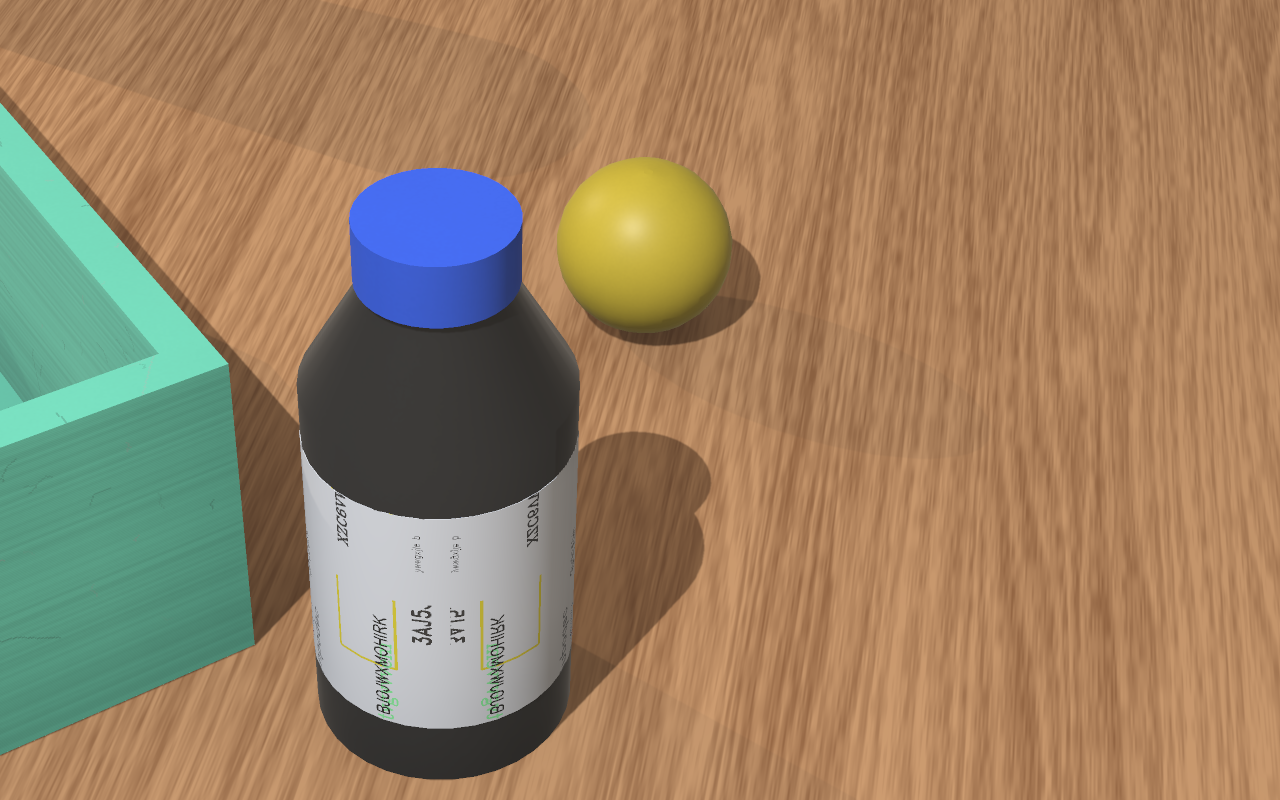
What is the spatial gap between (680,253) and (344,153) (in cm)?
12.7

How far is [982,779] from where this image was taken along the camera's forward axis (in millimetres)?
454

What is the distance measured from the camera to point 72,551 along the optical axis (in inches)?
16.89

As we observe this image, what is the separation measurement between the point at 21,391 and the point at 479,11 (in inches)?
8.47

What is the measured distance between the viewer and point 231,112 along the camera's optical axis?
0.631m

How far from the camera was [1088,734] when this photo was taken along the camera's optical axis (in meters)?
0.465

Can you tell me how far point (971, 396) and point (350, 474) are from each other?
196 mm

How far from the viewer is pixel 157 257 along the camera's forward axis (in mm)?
577

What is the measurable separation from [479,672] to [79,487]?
0.082 m

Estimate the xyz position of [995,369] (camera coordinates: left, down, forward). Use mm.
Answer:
(-87, -7, 557)

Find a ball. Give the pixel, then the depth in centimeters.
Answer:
[644, 245], 53.2 centimeters

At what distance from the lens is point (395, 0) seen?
0.683 m

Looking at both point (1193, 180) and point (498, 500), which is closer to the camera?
point (498, 500)

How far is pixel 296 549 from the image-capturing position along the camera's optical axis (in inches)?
19.57

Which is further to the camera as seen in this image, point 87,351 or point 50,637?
point 87,351

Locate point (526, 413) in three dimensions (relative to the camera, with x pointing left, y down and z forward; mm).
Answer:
(20, 2, 401)

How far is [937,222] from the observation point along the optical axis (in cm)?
60.4

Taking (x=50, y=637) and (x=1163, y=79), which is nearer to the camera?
(x=50, y=637)
